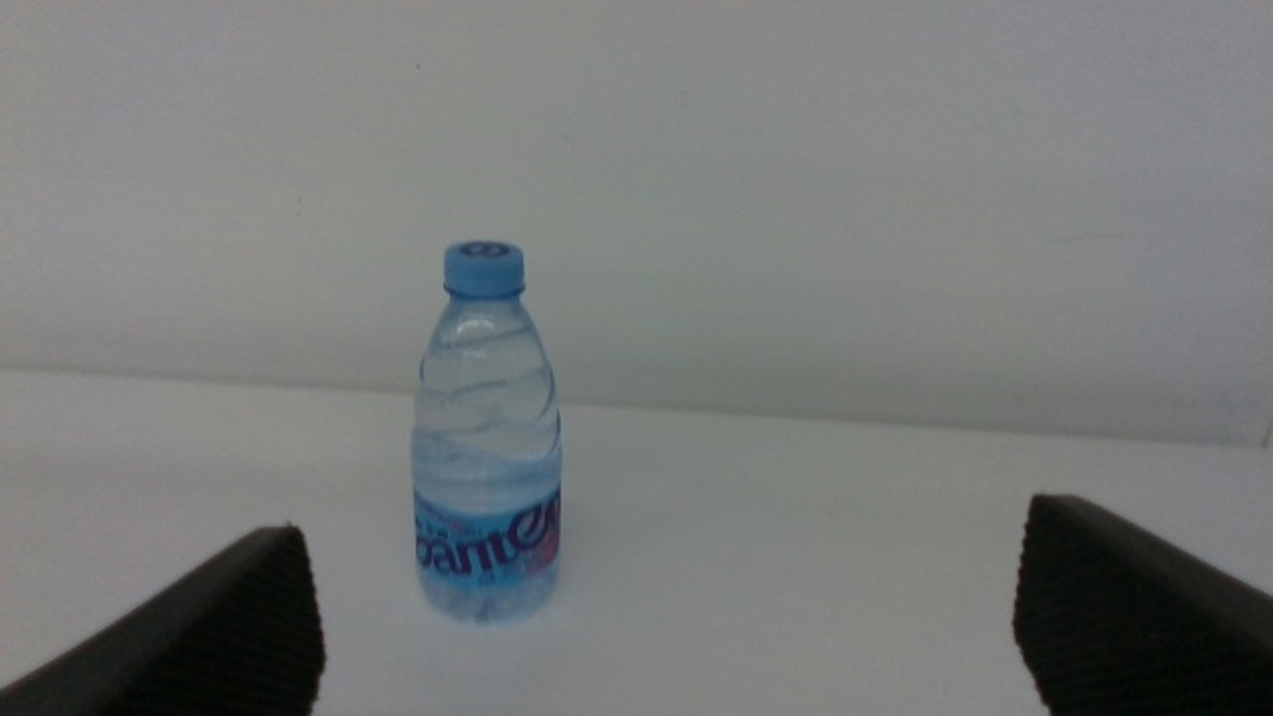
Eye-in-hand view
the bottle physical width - 6.0cm.
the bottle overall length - 16.7cm.
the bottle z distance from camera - 36.4cm.
